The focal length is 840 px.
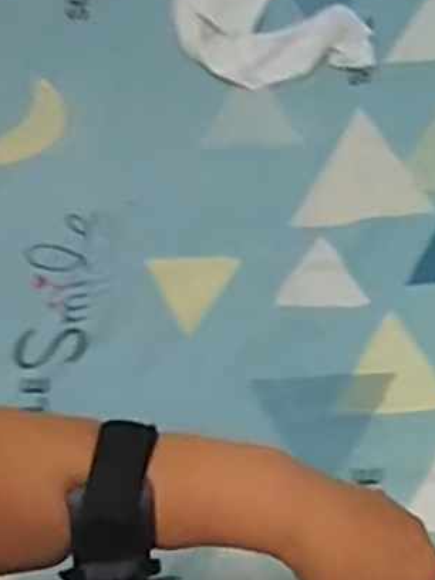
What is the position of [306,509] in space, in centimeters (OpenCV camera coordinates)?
(4.1, 10.1, 37.7)

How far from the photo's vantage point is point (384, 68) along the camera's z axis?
1005mm

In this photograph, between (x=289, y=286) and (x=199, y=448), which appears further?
(x=289, y=286)

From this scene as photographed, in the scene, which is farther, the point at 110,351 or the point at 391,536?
the point at 110,351

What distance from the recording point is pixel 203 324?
902 millimetres

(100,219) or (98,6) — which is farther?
(98,6)

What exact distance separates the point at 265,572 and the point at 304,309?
27.7cm

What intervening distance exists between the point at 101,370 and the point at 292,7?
19.51 inches

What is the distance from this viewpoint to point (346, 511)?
38.8cm

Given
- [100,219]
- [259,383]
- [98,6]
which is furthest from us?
[98,6]

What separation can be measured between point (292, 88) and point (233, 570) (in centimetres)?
55.0

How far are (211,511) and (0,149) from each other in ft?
2.553

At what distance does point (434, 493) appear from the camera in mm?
800

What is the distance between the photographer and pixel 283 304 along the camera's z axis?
0.902 meters

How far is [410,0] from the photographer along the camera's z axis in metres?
1.036

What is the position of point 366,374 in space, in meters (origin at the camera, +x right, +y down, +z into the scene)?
(0.155, 0.088, 0.866)

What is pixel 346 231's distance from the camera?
935 mm

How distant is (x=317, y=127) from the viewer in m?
0.992

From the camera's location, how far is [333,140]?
0.992 m

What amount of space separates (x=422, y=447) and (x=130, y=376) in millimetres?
312

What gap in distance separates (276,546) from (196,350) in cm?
52.9

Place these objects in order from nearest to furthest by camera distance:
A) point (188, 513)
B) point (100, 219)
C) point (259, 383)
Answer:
point (188, 513), point (259, 383), point (100, 219)

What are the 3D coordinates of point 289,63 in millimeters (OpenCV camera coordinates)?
(86, -262, 1023)
